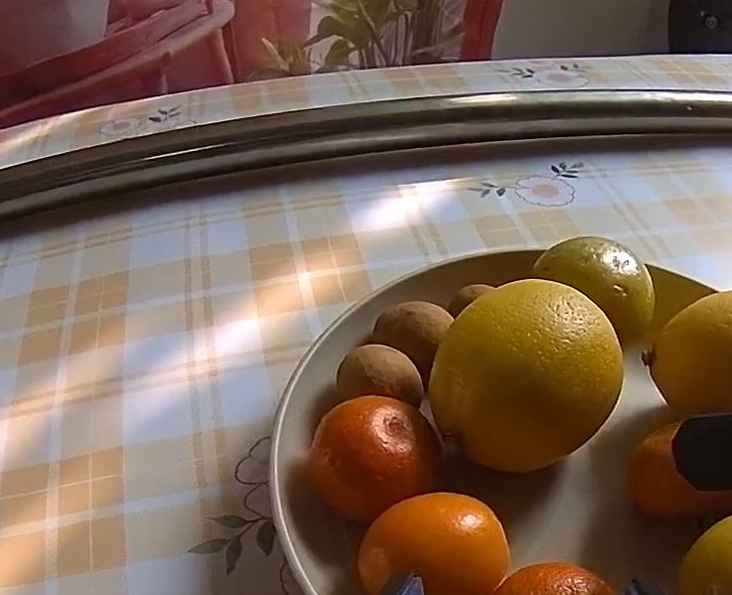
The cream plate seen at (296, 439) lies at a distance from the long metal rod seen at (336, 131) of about 20.7 cm.
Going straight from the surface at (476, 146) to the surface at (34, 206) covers 24.3 cm.
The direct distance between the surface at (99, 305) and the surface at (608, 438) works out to 21.9 cm.
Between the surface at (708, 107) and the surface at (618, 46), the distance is 124.2 cm.
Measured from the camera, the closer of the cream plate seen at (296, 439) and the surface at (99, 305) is the cream plate seen at (296, 439).
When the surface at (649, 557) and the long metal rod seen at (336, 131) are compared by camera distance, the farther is the long metal rod seen at (336, 131).
